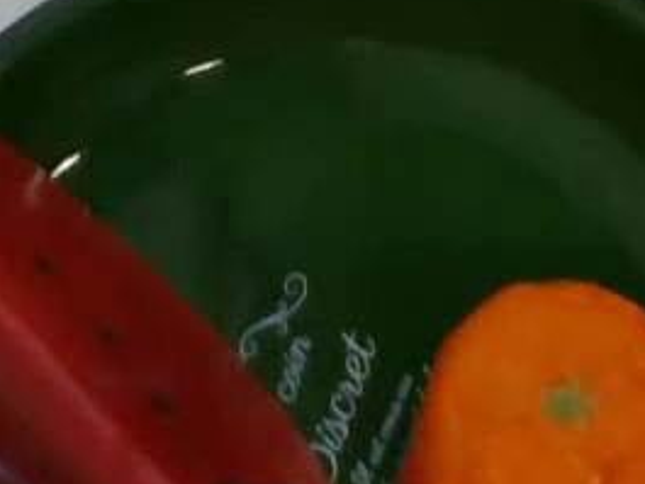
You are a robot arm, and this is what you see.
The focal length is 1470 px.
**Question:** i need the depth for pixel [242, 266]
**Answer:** It's about 32.5 cm away.

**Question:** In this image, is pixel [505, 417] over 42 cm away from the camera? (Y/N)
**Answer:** N

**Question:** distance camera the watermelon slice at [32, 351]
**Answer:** The depth is 24.4 cm.

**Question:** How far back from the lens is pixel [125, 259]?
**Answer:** It's roughly 31.2 cm from the lens.

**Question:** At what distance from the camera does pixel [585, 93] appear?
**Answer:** About 31.5 cm.

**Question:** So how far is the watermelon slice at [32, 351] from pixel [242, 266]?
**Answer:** Straight line: 8.8 cm.

